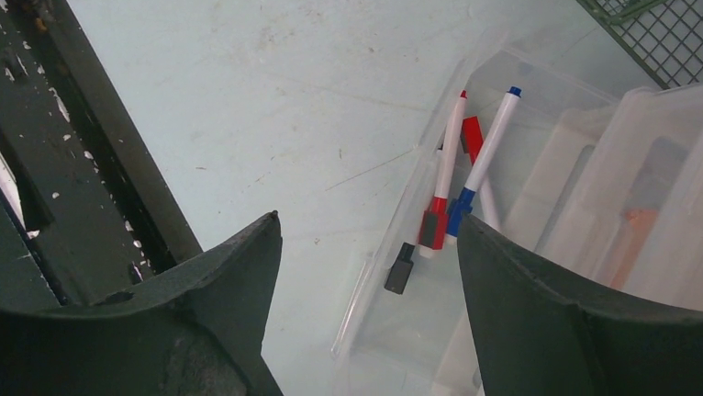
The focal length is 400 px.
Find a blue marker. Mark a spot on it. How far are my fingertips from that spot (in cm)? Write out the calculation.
Where the fingertips would meet: at (368, 220), depth ≈ 14.9 cm
Blue marker: at (500, 129), depth ≈ 25.7 cm
Forward = object depth - fingertip depth = 25.7 - 14.9 = 10.8 cm
Right of the fingertips ≈ 8.4 cm
Down from the fingertips ≈ -4.7 cm
Distance = √(forward² + right² + down²) = √(10.8² + 8.4² + (-4.7)²) = 14.5 cm
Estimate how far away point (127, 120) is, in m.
0.266
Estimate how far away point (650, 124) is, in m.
0.216
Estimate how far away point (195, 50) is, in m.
0.267
